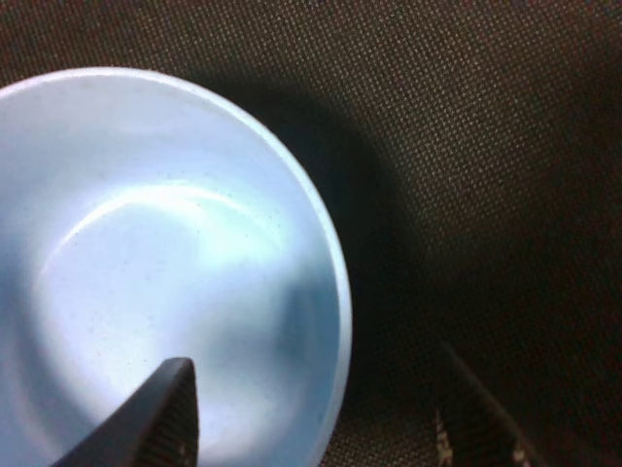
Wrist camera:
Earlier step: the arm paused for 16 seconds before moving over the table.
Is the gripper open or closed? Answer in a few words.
It is open.
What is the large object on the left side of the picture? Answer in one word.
Bowl
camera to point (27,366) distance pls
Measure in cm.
16.2
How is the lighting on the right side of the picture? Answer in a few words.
Dim and shadowy.
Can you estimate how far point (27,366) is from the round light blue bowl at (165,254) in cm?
4.7
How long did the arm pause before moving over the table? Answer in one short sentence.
The arm paused for 16 seconds.
